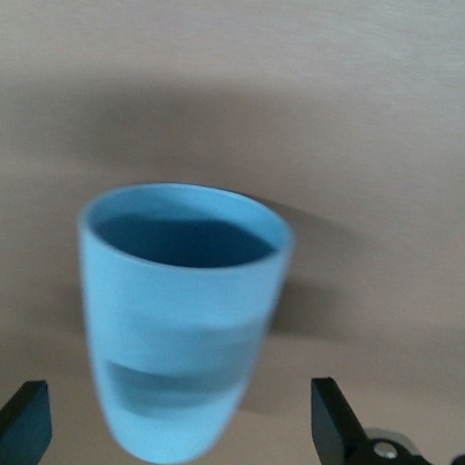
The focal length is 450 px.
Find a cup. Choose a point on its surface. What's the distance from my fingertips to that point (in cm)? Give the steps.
Where the fingertips would meet: at (181, 390), depth ≈ 16.4 cm
Cup: at (199, 347), depth ≈ 15.9 cm
Ahead = object depth - fingertip depth = 15.9 - 16.4 = -0.5 cm
Right of the fingertips ≈ 0.7 cm
Down from the fingertips ≈ -1.7 cm
Distance = sqrt(ahead^2 + right^2 + down^2) = sqrt((-0.5)^2 + 0.7^2 + (-1.7)^2) = 1.9 cm
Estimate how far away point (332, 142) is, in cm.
18.7
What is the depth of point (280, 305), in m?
0.216
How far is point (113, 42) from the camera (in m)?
0.187
